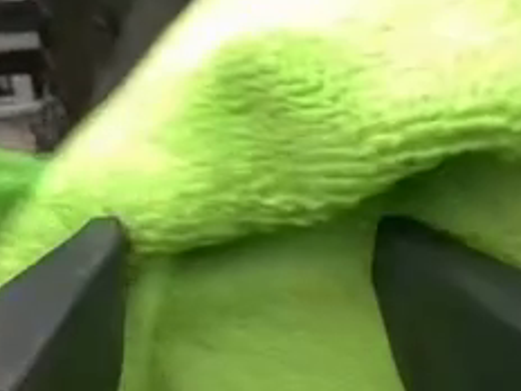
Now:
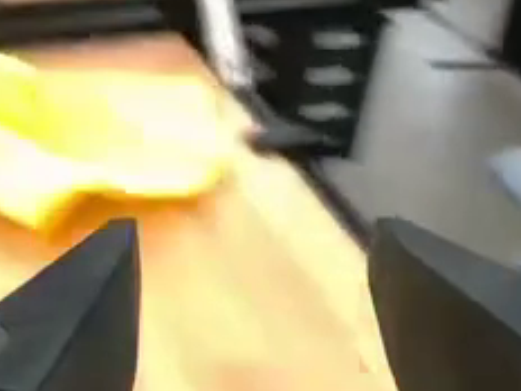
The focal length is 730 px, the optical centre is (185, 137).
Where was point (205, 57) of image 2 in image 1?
out of view
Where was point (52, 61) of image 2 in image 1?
hidden
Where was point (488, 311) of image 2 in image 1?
on the gripper
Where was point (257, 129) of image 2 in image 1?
out of view
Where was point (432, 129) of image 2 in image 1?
out of view
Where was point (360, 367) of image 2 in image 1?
out of view
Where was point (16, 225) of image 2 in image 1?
out of view
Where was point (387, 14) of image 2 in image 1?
out of view
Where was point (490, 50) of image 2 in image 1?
out of view
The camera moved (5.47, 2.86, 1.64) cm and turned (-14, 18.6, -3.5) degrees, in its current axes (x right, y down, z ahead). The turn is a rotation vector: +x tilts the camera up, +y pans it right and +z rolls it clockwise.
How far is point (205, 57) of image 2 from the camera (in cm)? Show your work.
Same point in image 1: out of view, so can't triangulate
Estimated depth ≈ 66.3 cm
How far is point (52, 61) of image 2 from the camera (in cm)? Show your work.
Same point in image 1: hidden, so can't triangulate
Estimated depth ≈ 63.2 cm
